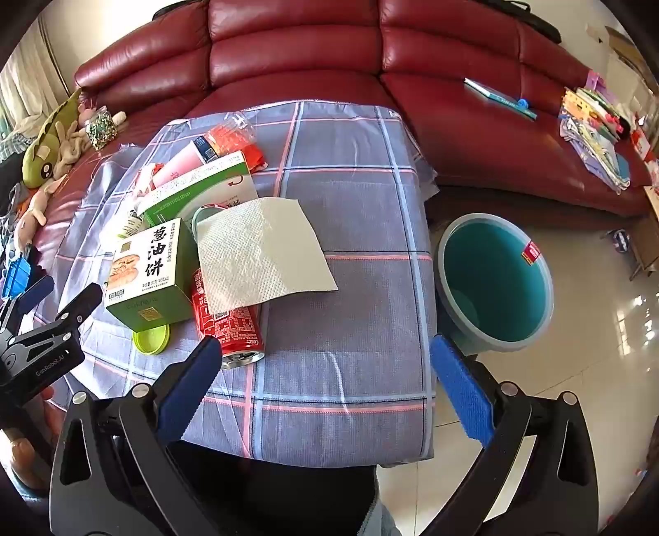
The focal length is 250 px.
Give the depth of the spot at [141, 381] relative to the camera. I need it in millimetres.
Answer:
213 mm.
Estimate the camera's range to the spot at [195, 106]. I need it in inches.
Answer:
27.3 in.
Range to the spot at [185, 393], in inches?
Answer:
2.9 in.
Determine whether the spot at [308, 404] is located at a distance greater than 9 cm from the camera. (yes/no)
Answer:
Yes.
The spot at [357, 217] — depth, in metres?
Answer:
0.306 m.
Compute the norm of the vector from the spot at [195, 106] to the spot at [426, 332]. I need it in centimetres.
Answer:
97.7 cm.
